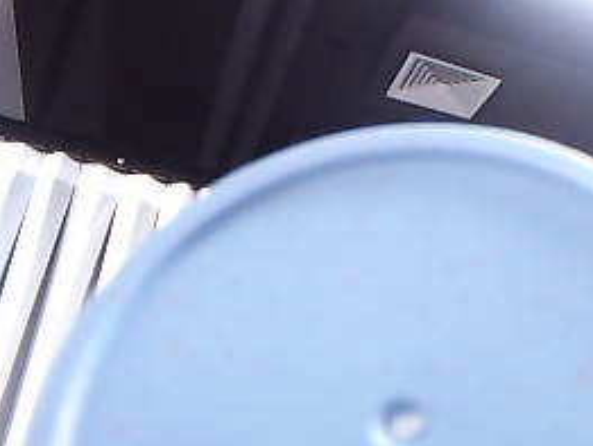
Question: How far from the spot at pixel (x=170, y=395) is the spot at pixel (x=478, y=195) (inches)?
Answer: 1.3 inches

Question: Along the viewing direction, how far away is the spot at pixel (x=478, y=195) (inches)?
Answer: 3.9 inches

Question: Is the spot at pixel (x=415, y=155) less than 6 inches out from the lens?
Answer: Yes

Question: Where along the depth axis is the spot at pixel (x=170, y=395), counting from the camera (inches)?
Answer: 3.7 inches

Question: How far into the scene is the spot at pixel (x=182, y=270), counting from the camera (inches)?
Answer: 4.0 inches

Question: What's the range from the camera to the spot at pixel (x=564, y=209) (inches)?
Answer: 3.8 inches

